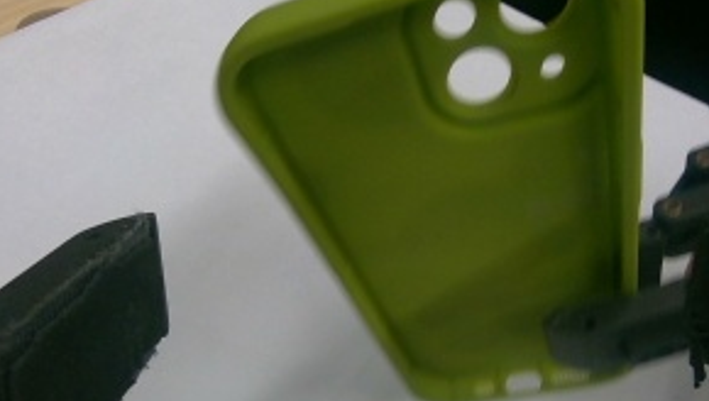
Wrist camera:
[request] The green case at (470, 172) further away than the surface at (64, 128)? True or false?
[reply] False.
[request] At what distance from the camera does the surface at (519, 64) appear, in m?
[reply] 0.107 m.
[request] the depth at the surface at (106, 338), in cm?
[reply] 7.4 cm.
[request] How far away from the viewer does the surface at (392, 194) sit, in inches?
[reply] 5.1 in.
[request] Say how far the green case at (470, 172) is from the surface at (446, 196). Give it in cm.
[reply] 0.9 cm.
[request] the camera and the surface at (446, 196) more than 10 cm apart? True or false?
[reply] True.
